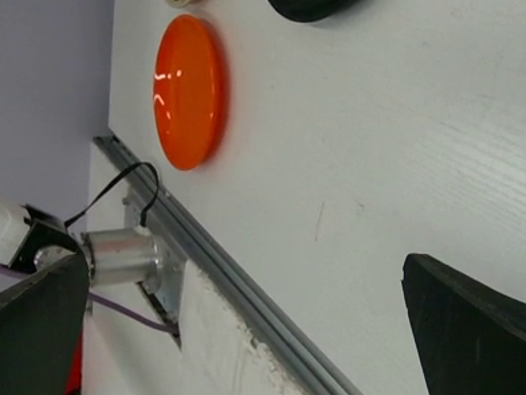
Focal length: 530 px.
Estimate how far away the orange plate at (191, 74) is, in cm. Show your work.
Physical size ≈ 14.4 cm
Opposite edges: (189, 16), (189, 168)
Apparent size = 168 - 16 = 152 px
Distance = focal length * physical size / apparent size = 530 * 14.4 / 152 = 50.2 cm
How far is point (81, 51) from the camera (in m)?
0.799
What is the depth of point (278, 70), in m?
0.400
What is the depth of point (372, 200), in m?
0.321
